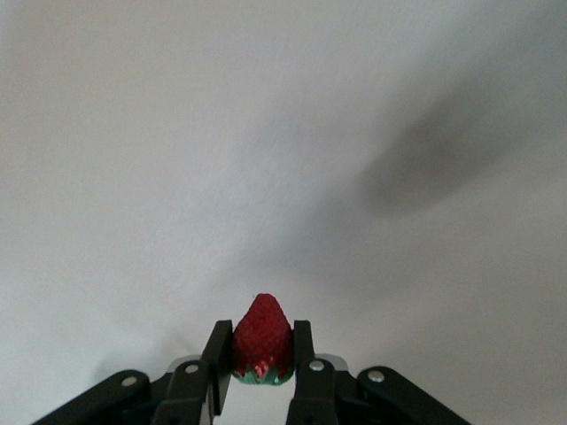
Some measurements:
> Check the length of the strawberry. Report lengths in mm. No need to be exact.
39 mm
> What gripper opening do I need for the strawberry (mm)? No need to be exact.
26 mm
> distance camera the strawberry
Report lengths in mm. No need to be exact.
142 mm
